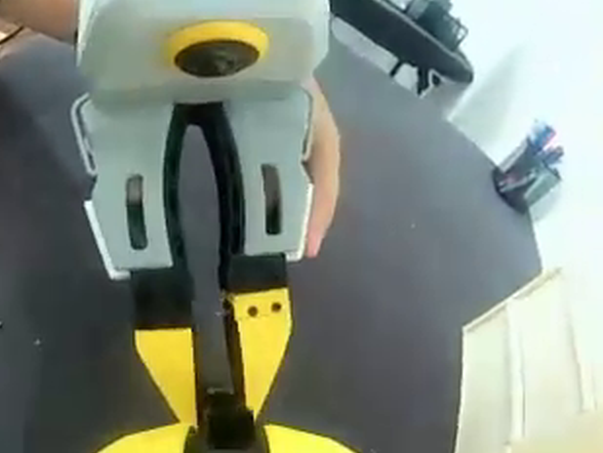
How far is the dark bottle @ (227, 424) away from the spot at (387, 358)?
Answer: 17.4 centimeters.
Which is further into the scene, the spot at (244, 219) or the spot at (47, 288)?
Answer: The spot at (47, 288).
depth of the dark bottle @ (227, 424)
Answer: 14.1 centimeters.
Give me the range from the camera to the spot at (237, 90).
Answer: 13.2 centimeters.
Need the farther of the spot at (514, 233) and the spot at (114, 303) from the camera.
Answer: The spot at (514, 233).
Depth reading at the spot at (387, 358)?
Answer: 28.8 centimeters.
